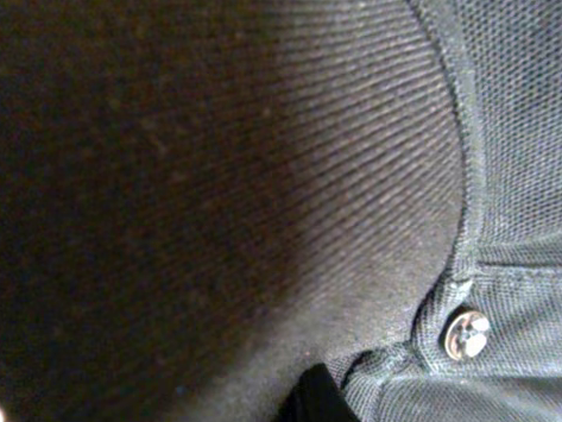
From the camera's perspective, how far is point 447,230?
11.1cm

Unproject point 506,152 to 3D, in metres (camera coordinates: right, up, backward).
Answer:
(0.063, 0.016, -0.108)

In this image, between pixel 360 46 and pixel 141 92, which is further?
pixel 360 46

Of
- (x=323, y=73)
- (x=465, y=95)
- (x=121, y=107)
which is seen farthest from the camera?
(x=465, y=95)

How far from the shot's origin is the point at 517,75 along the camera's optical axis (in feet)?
0.326

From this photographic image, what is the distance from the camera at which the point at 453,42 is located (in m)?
0.096

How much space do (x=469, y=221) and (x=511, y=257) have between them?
18mm

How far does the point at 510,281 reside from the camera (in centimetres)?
11.6

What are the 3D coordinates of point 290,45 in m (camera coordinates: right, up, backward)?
(0.002, 0.032, -0.074)

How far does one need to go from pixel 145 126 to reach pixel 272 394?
5.3cm

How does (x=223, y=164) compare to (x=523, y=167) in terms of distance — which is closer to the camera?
(x=223, y=164)

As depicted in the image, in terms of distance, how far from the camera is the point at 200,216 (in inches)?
2.59

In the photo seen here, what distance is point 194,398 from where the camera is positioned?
61 mm

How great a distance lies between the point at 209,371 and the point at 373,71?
7.0 centimetres

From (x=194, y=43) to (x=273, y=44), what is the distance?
1.6 cm

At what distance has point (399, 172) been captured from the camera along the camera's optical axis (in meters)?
0.094

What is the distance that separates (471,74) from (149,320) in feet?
0.317

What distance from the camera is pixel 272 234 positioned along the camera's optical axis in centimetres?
7.4

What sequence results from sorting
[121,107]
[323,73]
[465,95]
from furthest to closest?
1. [465,95]
2. [323,73]
3. [121,107]

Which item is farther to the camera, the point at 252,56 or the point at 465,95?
the point at 465,95

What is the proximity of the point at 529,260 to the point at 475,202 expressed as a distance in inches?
1.01

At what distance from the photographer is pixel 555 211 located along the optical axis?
0.366 ft

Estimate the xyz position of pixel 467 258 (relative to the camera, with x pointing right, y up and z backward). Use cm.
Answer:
(5.5, -1.4, -11.5)
